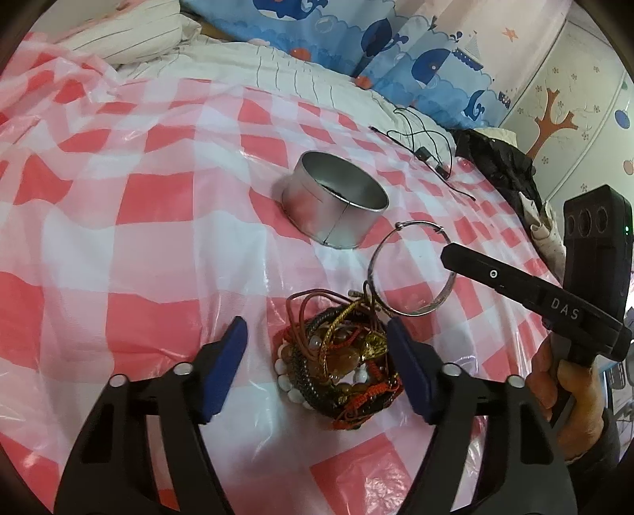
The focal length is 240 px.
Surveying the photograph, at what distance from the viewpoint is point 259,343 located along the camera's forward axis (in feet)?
0.435

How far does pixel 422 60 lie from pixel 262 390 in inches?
43.20

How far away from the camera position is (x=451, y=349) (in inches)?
7.74

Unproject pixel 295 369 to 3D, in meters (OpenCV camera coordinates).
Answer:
(-0.011, 0.059, 0.120)

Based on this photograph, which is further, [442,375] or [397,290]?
[397,290]

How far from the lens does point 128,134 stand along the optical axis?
185 mm

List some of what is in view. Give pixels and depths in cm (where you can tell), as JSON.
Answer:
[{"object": "red-checked plastic sheet", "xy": [159, 206], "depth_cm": 14.4}, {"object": "silver bangle", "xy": [410, 269]}]

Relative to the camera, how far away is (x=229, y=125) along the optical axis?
0.261m

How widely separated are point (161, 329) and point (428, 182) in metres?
0.486

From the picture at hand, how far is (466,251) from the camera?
14.2cm

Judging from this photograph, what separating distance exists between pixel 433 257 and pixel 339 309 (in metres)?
0.183

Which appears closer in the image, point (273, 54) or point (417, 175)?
point (417, 175)

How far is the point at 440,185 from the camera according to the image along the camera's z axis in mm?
454

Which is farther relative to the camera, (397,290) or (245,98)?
(245,98)

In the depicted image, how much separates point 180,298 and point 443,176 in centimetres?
73.6

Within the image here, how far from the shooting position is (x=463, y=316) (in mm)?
232

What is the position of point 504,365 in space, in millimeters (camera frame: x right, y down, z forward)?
(228, 129, 207)

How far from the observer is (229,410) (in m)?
0.101
